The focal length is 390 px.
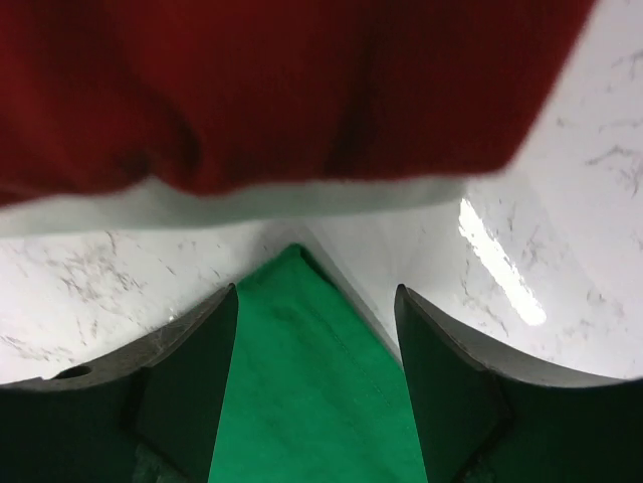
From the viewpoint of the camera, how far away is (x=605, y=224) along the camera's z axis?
138 millimetres

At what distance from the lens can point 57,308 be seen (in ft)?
0.614

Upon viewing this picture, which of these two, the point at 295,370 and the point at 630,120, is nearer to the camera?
the point at 630,120

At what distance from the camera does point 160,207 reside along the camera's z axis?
0.532 ft

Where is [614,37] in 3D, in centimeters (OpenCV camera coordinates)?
(9.1, -6.3, 12.0)

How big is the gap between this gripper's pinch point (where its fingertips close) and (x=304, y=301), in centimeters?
1.6

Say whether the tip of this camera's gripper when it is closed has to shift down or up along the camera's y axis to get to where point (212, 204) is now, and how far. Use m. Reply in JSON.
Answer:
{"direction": "up", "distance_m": 0.036}

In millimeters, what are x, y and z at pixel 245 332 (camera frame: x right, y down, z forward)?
(-33, 40, 174)

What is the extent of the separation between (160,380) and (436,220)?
0.108 m

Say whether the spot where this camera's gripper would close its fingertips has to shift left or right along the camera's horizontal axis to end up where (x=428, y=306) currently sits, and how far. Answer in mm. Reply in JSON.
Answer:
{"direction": "right", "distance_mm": 35}

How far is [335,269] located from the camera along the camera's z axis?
15.9 cm

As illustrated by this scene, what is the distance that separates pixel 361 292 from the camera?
0.160 m

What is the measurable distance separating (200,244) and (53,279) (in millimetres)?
78

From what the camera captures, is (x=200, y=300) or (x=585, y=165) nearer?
(x=585, y=165)

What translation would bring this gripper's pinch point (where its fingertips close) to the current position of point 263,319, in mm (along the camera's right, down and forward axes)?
(-22, 12, 21)

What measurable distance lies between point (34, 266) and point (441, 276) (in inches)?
7.20

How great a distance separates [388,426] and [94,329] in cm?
14.6

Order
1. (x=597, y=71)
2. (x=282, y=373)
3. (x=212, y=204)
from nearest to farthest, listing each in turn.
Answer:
(x=597, y=71) → (x=212, y=204) → (x=282, y=373)

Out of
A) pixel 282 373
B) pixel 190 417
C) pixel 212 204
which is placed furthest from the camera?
pixel 282 373

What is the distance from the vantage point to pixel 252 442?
7.57 inches

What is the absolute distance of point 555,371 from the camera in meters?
0.072

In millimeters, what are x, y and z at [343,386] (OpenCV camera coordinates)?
(10, 65, 176)

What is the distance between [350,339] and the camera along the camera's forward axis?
16.7cm

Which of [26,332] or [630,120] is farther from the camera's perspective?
[26,332]

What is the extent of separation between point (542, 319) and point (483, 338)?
0.075 m

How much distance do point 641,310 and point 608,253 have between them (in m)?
0.027

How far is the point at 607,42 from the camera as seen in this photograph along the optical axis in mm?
121
